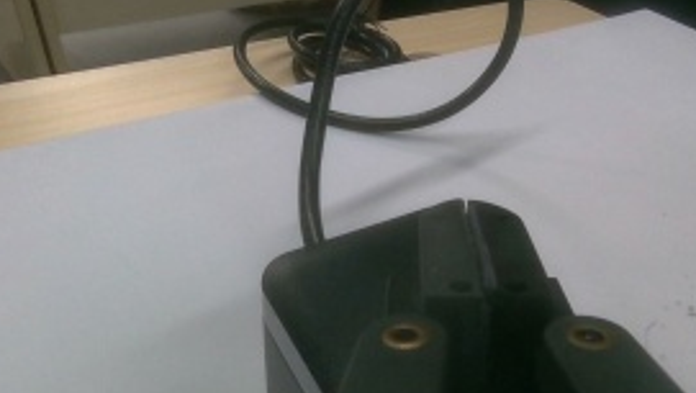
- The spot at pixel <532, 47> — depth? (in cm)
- The spot at pixel <532, 47> sits about 39.3 centimeters away.
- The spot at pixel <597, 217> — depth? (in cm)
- The spot at pixel <597, 217> sits about 24.5 centimeters away.
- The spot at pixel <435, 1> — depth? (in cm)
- The spot at pixel <435, 1> sits about 142.2 centimeters away.
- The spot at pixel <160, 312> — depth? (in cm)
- The spot at pixel <160, 312> sits about 19.0 centimeters away.
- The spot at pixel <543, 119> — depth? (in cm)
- The spot at pixel <543, 119> sits about 31.2 centimeters away.
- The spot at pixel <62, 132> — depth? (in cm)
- The spot at pixel <62, 132> sits about 30.3 centimeters away.
